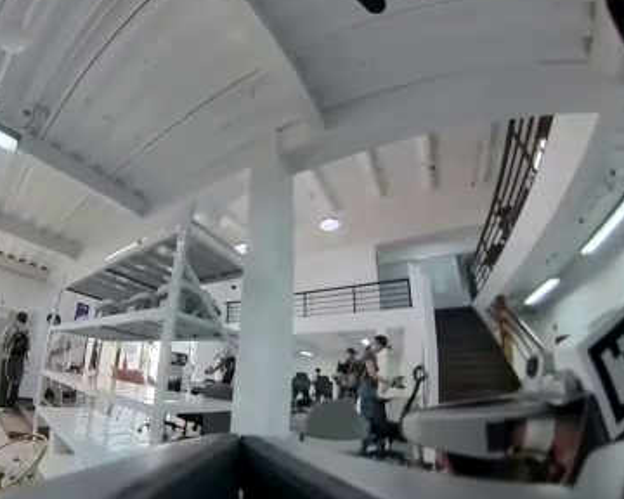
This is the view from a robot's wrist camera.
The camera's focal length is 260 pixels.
The camera sees the point at <252, 68> at a depth of 151 cm.
The camera sees the point at <286, 369> at a depth of 128 cm.
The camera sees the point at <0, 387> at a depth of 185 cm.
The camera sees the point at <264, 82> at a depth of 161 cm.
The camera sees the point at <163, 368> at a depth of 83 cm.
The camera sees the point at <18, 404> at a depth of 205 cm.
